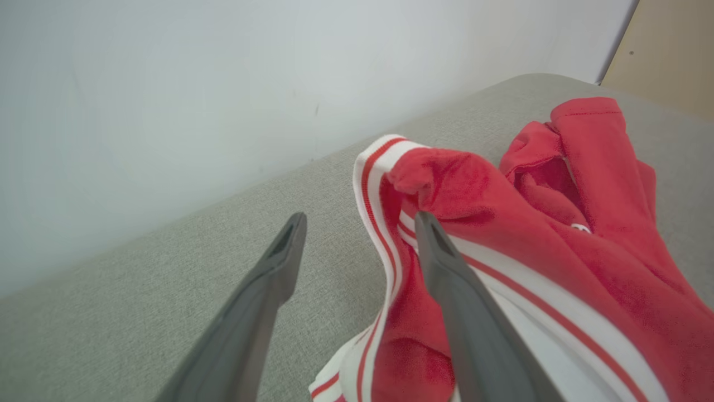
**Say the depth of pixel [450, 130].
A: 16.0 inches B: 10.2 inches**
A

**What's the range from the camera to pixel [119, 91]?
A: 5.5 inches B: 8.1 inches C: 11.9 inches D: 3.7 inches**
C

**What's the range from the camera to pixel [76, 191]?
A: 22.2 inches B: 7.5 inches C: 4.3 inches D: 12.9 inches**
D

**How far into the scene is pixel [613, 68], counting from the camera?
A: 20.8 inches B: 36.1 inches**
B

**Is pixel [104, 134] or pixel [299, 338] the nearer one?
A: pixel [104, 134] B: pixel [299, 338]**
B

